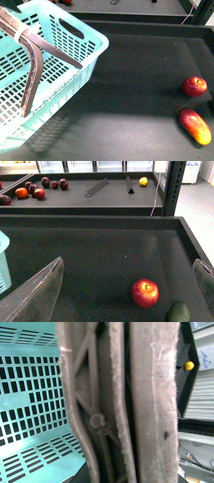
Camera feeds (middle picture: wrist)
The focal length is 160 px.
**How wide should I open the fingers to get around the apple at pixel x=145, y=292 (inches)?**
3.2

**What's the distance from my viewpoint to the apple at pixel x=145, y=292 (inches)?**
18.3

